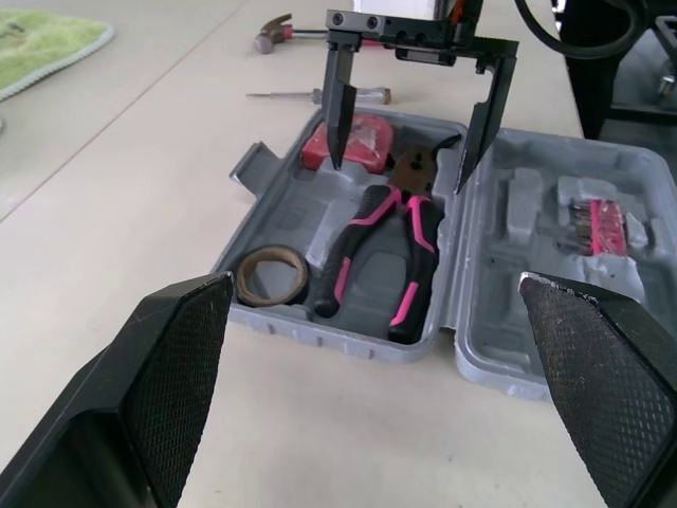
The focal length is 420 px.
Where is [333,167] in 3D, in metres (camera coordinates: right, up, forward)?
(-0.004, 0.056, 0.276)

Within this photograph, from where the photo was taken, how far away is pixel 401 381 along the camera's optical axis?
0.19 m

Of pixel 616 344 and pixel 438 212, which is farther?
pixel 438 212

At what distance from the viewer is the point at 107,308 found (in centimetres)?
22.4

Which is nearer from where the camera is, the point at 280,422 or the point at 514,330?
the point at 280,422

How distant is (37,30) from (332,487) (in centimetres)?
58.1

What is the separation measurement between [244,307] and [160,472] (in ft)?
0.46

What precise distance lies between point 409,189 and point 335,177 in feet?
0.17

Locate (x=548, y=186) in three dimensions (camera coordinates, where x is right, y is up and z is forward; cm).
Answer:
(13.9, 4.3, 27.6)

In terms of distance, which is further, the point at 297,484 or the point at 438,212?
the point at 438,212

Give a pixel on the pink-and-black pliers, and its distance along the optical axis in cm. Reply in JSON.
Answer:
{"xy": [420, 259], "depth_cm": 22.6}

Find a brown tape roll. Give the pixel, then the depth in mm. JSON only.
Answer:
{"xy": [272, 275], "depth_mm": 231}

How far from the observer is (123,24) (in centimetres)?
50.5

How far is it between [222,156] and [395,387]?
8.55 inches

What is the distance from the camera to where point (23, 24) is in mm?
488

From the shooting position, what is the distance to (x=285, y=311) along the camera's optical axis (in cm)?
20.6

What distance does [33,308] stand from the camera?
0.744ft

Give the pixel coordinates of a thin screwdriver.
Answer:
(318, 95)

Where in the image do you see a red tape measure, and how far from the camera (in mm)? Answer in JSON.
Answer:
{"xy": [354, 143], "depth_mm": 296}

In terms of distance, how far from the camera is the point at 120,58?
0.44 meters

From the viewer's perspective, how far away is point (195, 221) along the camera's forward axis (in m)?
0.27
